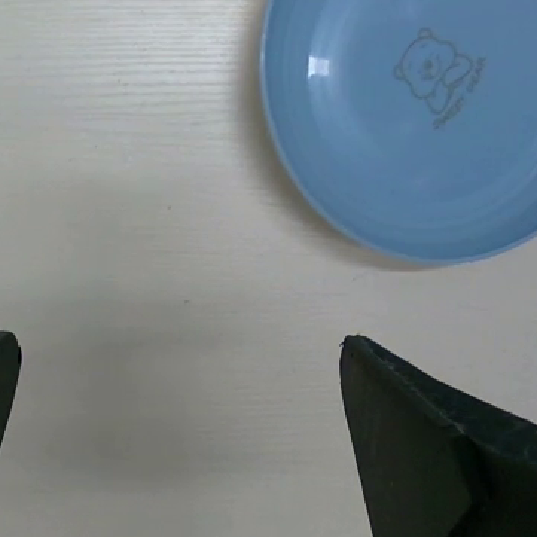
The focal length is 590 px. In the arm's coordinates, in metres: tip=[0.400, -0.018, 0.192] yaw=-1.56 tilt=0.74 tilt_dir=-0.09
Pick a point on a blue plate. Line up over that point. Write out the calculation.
Blue plate: pixel (451, 60)
Spot straight below the gripper: (162, 264)
Gap right in the picture ~ 0.153 m
Gap up in the picture ~ 0.109 m
Picture right, in the arm's axes = (cos(yaw), sin(yaw)) = (cos(-1.56), sin(-1.56)) = (0.011, -1.000)
Picture up, in the arm's axes = (-sin(yaw), cos(yaw)) = (1.000, 0.011)
Move = gap right * picture right + gap up * picture up = 0.153 * (0.011, -1.000) + 0.109 * (1.000, 0.011) = (0.111, -0.152) m
Target = tip + move = (0.400, -0.018) + (0.111, -0.152) = (0.511, -0.170) m
Length of the move = sqrt(0.111**2 + (-0.152)**2) = 0.188 m
Already lined up (within 0.02 m)? 0.188 >= 0.02, so no
